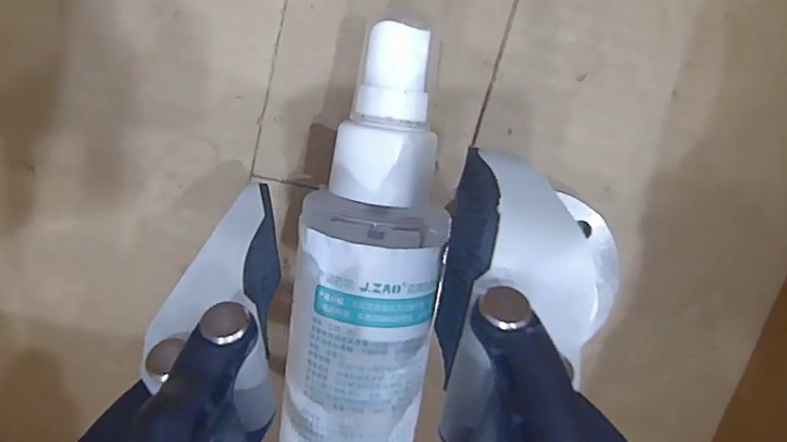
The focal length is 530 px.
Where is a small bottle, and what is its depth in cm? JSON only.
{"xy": [373, 238], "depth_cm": 11.1}
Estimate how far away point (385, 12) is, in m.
0.140
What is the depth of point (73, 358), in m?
0.161
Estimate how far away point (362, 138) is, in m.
0.118
